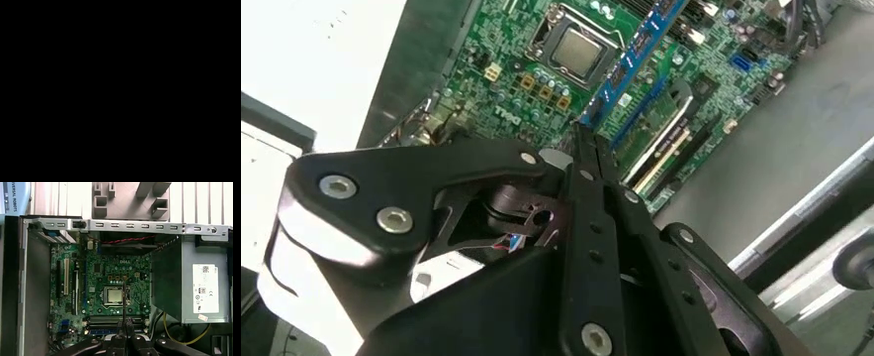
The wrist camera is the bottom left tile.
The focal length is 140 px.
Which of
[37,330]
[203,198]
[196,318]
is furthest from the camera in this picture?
[203,198]

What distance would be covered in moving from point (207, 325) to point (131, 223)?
10.45 inches

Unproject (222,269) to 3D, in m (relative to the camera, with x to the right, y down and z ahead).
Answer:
(0.173, -0.002, 0.232)

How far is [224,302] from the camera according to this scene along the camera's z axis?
230 mm

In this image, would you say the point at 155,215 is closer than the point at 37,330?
No

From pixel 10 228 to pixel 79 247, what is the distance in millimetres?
121

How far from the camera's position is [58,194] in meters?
0.370

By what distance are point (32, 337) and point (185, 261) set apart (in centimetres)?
30.4

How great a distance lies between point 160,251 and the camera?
319 millimetres

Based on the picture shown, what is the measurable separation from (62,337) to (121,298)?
168 millimetres

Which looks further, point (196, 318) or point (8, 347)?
point (196, 318)

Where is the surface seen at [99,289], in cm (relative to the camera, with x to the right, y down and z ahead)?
(-4.0, 4.5, 35.8)

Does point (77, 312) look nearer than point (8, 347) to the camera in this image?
No

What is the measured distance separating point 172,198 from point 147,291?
0.264m

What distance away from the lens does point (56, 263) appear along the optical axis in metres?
0.346

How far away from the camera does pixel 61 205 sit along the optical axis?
370mm

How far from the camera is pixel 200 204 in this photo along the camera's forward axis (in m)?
0.399

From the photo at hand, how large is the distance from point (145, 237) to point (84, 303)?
0.213m

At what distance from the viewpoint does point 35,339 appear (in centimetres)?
28.2

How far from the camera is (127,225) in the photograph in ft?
0.679

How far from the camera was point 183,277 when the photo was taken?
0.227m

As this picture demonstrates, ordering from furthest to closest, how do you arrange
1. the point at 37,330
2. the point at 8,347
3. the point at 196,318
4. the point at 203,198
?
the point at 203,198 > the point at 37,330 > the point at 196,318 > the point at 8,347

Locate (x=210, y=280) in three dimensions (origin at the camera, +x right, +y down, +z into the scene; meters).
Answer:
(0.152, 0.015, 0.230)
